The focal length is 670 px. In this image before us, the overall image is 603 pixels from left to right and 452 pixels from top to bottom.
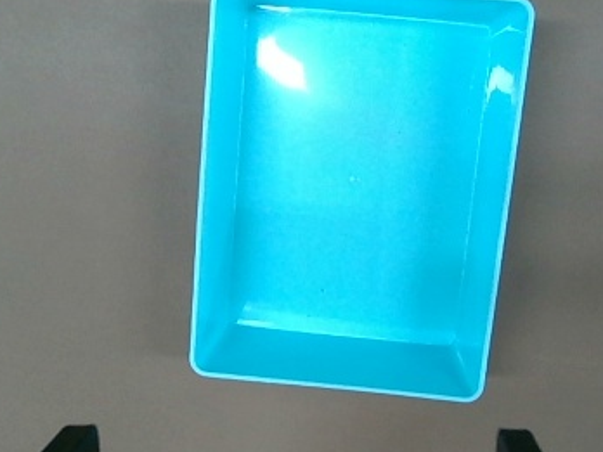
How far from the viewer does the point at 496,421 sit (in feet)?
2.15

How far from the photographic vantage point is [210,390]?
2.204 ft

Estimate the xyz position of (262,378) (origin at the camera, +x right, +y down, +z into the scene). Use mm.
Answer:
(-32, 126, 560)

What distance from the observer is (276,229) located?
24.98 inches

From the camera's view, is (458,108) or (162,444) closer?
(458,108)

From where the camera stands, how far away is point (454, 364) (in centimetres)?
60.1

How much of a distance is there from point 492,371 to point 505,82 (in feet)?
0.92

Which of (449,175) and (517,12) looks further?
(449,175)

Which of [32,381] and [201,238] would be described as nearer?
[201,238]

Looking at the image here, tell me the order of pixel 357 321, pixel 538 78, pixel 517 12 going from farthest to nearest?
pixel 357 321 > pixel 538 78 > pixel 517 12

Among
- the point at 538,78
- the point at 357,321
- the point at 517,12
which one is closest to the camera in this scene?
the point at 517,12

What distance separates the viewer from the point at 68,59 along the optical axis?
24.46 inches

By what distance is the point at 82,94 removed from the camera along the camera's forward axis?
62.6cm

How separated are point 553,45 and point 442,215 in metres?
0.18

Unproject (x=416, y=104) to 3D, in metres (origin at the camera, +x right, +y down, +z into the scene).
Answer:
(0.105, -0.110, 0.602)

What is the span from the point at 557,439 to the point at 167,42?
1.747ft

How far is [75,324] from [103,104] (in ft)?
0.71

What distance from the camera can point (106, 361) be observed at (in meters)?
0.67

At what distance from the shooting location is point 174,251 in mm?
648

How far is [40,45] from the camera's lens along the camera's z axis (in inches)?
24.45

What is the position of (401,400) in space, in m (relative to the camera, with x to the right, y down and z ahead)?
(0.098, 0.172, 0.658)

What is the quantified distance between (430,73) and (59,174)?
0.36 metres

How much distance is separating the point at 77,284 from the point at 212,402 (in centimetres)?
17.5
